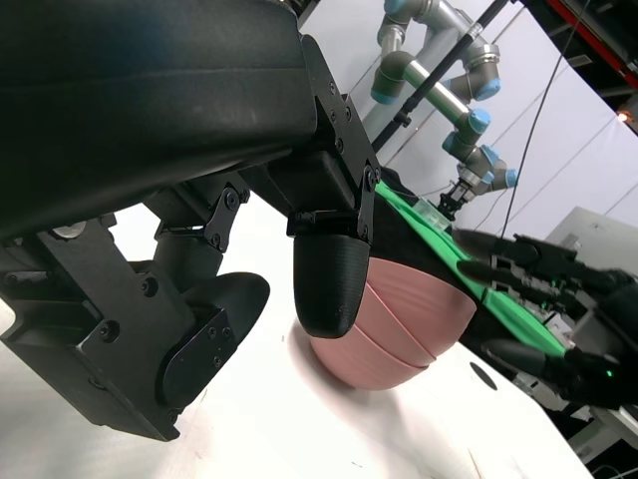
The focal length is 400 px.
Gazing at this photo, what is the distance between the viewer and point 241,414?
229 mm

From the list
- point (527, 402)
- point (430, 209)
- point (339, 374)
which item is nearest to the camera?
point (339, 374)

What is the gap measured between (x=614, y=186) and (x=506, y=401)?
233.1 cm

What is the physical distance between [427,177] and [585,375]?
1.996m

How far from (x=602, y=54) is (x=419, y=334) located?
448.5 cm

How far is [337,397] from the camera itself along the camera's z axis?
12.43 inches

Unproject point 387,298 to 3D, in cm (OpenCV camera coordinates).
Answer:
(4.5, 4.3, 28.5)

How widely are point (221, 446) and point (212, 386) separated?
0.122ft

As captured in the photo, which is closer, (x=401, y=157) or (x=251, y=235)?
(x=251, y=235)

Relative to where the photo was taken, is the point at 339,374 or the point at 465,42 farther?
the point at 465,42

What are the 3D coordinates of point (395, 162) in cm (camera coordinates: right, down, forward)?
(38.4, -42.0, 214.6)

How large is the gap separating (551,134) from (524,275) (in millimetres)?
2440

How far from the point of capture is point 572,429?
171.0 centimetres

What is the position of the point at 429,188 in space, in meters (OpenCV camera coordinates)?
(0.575, -0.282, 2.171)

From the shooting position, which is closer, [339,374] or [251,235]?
[339,374]

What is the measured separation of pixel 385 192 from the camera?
103.0cm

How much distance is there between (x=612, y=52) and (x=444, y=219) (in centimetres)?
364.8

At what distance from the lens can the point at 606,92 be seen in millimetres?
3923

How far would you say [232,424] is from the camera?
219 mm

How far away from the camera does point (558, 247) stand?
26.5cm

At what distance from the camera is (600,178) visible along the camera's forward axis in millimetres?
2364

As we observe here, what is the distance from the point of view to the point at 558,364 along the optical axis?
0.808 feet

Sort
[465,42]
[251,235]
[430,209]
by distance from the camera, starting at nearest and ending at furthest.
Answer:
[251,235], [465,42], [430,209]
